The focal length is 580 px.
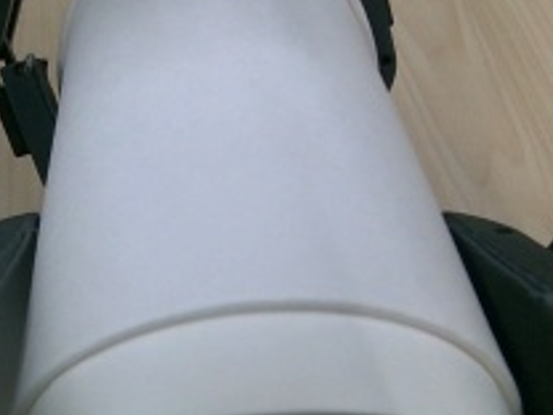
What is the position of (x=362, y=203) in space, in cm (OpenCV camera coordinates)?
(1.0, 0.0, 7.4)

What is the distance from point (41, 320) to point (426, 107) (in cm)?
27.0

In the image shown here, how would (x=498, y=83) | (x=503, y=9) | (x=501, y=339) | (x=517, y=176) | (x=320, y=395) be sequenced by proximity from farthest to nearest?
(x=503, y=9) → (x=498, y=83) → (x=517, y=176) → (x=501, y=339) → (x=320, y=395)

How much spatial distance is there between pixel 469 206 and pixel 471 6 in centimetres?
13.3

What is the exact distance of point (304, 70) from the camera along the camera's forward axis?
88mm

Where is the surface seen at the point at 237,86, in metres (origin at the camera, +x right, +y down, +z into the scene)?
(-0.006, -0.017, 0.081)

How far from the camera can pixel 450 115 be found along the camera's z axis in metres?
0.305

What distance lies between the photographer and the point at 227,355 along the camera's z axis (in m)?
0.055

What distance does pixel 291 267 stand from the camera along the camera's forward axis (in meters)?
0.062

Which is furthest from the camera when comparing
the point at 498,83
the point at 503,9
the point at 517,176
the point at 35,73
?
the point at 503,9

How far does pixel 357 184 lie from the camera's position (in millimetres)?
76

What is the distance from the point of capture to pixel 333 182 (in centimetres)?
7.4

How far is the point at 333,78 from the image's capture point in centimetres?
9.1

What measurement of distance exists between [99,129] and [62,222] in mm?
16

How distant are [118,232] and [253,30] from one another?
4.2cm

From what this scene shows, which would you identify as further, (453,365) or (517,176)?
(517,176)

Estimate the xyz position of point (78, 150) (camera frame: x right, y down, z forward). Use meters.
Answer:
(-0.029, -0.008, 0.081)

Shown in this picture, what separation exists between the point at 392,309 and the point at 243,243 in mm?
17

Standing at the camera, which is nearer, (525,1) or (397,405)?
(397,405)

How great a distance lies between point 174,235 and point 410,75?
10.86 inches

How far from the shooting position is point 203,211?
2.62 inches

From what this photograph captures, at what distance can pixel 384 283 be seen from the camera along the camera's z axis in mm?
66

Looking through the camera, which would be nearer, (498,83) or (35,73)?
(35,73)
